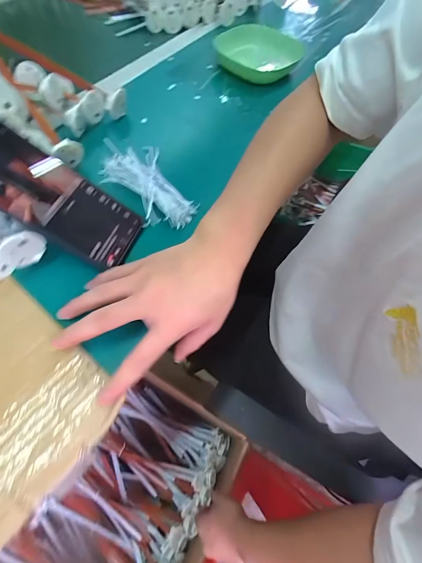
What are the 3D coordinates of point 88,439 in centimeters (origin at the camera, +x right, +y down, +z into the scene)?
(-9.5, 12.3, 21.1)

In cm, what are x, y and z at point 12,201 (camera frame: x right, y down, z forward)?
(-17.4, -7.0, 23.7)

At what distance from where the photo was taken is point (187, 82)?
45.7cm

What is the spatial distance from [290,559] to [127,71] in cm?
74.8

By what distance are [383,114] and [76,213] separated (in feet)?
1.03

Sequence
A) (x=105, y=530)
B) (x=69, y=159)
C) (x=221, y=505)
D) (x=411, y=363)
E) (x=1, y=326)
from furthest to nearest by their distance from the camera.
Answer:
(x=105, y=530)
(x=221, y=505)
(x=69, y=159)
(x=1, y=326)
(x=411, y=363)

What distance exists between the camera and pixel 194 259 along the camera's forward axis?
9.41 inches

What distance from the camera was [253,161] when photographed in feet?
0.94

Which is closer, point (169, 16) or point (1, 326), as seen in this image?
point (1, 326)

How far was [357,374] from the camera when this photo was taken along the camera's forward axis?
0.954 feet

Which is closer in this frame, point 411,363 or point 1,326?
point 411,363

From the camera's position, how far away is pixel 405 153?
195 millimetres

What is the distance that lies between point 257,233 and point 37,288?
0.717ft

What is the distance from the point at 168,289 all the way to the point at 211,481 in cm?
59.8

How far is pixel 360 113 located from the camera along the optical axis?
0.27 metres

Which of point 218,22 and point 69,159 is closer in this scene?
point 69,159

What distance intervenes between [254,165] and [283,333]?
0.23m

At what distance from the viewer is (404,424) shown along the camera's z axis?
0.22 metres

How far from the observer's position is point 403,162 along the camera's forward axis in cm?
19.8

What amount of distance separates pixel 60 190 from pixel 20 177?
0.03 m

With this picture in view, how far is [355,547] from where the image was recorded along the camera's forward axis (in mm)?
274

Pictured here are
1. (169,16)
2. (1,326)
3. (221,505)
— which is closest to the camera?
(1,326)

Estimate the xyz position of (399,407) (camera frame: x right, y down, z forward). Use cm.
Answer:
(15.5, 10.3, 22.3)
